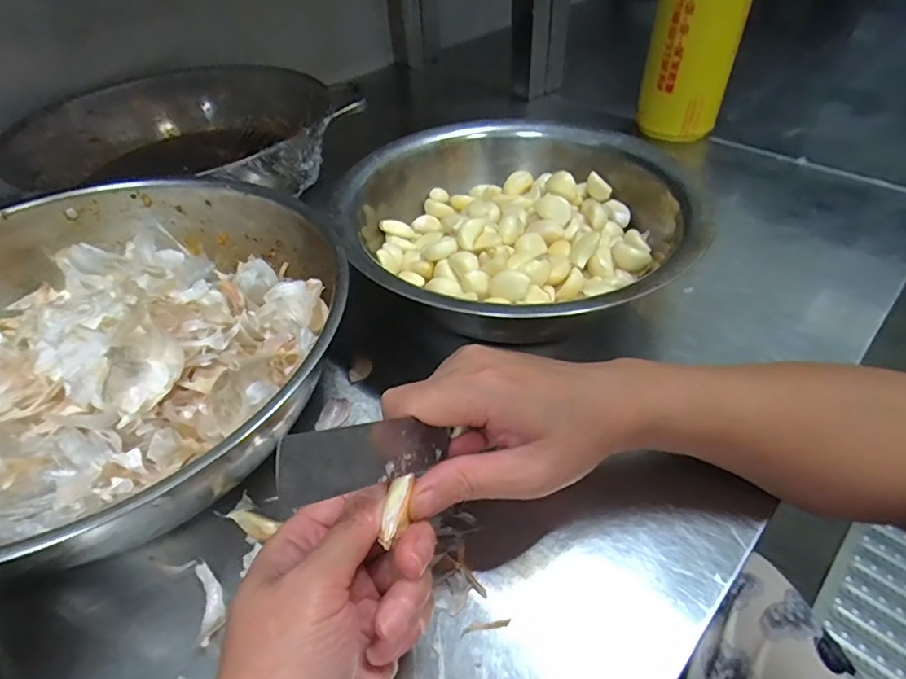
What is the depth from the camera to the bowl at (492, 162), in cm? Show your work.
Edges: (337, 230), (713, 230)
Physical span across the line of sight ≈ 29.6 cm
Span in pixels = 713 − 337 = 376 px
Focal length ≈ 530 px
Distance from the camera = focal length × physical span / span in pixels = 530 × 29.6 / 376 = 41.7 cm
